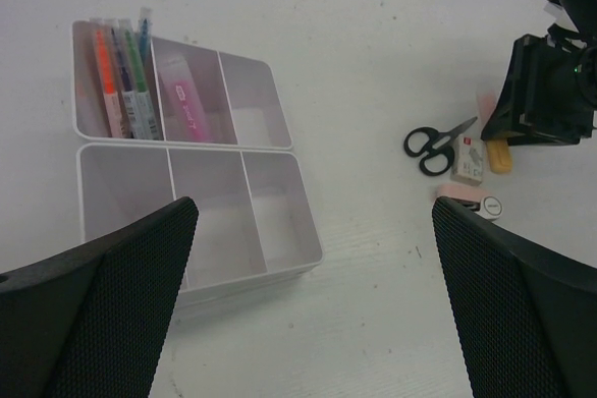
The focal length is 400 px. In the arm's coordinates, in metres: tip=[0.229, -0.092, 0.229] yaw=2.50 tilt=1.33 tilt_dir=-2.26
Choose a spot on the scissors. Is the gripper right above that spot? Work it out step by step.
Scissors: pixel (443, 149)
Going straight down, the gripper lands at: (262, 302)
Error right in the picture ≈ 0.192 m
Error up in the picture ≈ 0.169 m
Picture right, in the arm's axes = (cos(yaw), sin(yaw)) = (cos(2.50), sin(2.50)) = (-0.801, 0.598)
Picture up, in the arm's axes = (-sin(yaw), cos(yaw)) = (-0.598, -0.801)
Move = error right × picture right + error up × picture up = 0.192 × (-0.801, 0.598) + 0.169 × (-0.598, -0.801) = (-0.255, -0.021) m
Target = tip + move = (0.229, -0.092) + (-0.255, -0.021) = (-0.026, -0.113) m
Distance to move = √((-0.255)² + (-0.021)²) = 0.256 m
Lined up (within 0.02 m)? 0.256 ≥ 0.02, so no
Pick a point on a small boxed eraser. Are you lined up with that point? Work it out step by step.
Small boxed eraser: pixel (469, 149)
Going straight down, the gripper lands at: (262, 302)
Error right in the picture ≈ 0.217 m
Error up in the picture ≈ 0.167 m
Picture right, in the arm's axes = (cos(yaw), sin(yaw)) = (cos(2.50), sin(2.50)) = (-0.801, 0.598)
Picture up, in the arm's axes = (-sin(yaw), cos(yaw)) = (-0.598, -0.801)
Move = error right × picture right + error up × picture up = 0.217 × (-0.801, 0.598) + 0.167 × (-0.598, -0.801) = (-0.274, -0.004) m
Target = tip + move = (0.229, -0.092) + (-0.274, -0.004) = (-0.045, -0.096) m
Distance to move = √((-0.274)² + (-0.004)²) = 0.274 m
Lined up (within 0.02 m)? 0.274 ≥ 0.02, so no
